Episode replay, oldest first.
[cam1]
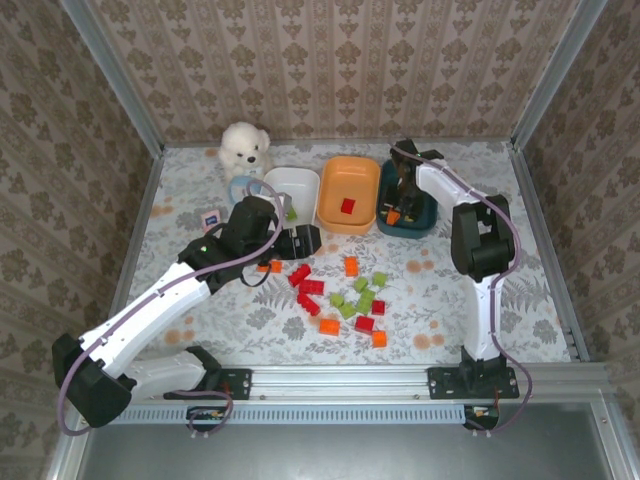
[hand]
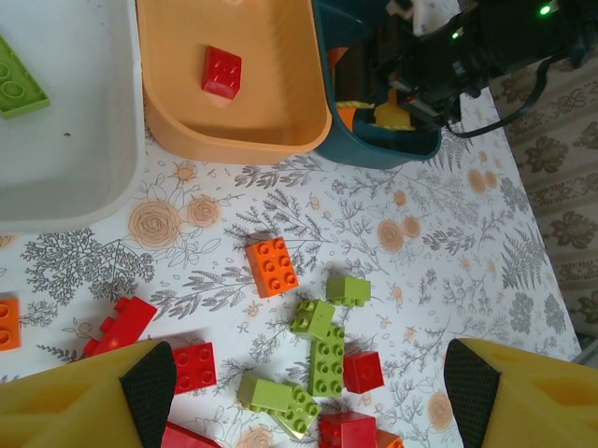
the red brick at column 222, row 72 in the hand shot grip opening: 0.034 meters
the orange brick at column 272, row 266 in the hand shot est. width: 0.036 meters
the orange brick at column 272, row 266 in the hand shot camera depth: 0.317 meters
